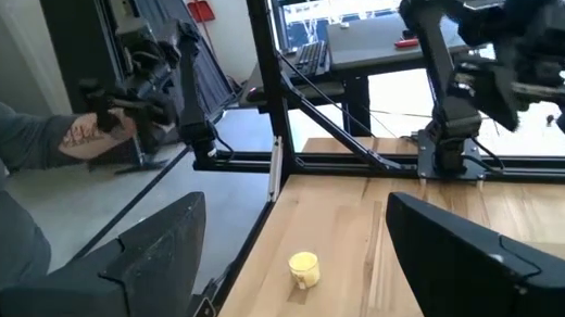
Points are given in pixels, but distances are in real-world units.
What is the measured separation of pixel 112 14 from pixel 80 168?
1376 mm

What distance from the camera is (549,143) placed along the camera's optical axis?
0.791m

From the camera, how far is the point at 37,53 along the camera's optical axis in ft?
9.953

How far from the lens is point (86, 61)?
2.628 m

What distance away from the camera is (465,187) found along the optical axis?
2.396 feet

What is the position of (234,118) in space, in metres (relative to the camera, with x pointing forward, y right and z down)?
(3.445, -0.479, -0.393)

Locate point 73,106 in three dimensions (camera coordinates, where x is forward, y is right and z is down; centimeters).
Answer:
(281.5, -173.0, -42.7)

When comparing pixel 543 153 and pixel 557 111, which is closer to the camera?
pixel 557 111

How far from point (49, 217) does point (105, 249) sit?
2.943 metres

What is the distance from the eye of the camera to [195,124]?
90.2cm

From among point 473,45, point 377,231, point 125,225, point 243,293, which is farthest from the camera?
point 125,225

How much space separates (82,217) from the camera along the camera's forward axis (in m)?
2.403

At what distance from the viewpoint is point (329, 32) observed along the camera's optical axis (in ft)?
4.860

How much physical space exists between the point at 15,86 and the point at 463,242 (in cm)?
409.7

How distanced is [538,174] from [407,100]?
2.182 metres

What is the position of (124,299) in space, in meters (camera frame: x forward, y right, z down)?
(0.058, -0.026, 0.023)

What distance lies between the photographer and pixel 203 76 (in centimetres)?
336.4

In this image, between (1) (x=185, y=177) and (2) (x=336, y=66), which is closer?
(2) (x=336, y=66)

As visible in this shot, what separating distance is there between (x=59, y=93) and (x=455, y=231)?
387.2 cm

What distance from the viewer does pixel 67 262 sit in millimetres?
2024

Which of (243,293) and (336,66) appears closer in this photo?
(243,293)

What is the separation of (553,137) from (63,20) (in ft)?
10.008

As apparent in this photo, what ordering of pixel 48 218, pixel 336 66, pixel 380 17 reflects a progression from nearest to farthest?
1. pixel 336 66
2. pixel 380 17
3. pixel 48 218
